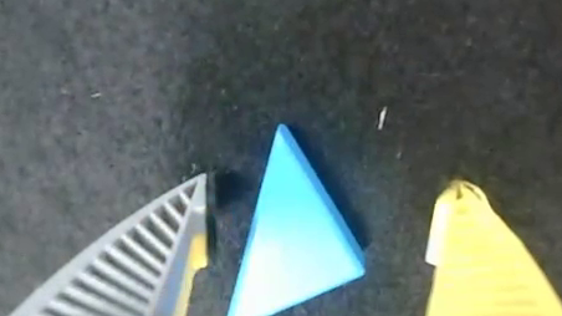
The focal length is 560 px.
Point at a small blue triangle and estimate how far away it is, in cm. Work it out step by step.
Pixel: (302, 251)
Endpoints: (251, 228), (363, 257)
Size in the image = √((363 - 251)² + (257 - 228)²) = 116 px
Physical size ≈ 2.4 cm
Depth = focal length × physical size / size in the image = 560 × 2.4 / 116 = 11.6 cm
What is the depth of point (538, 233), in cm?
11.2
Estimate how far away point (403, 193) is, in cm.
11.2
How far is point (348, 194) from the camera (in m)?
0.11
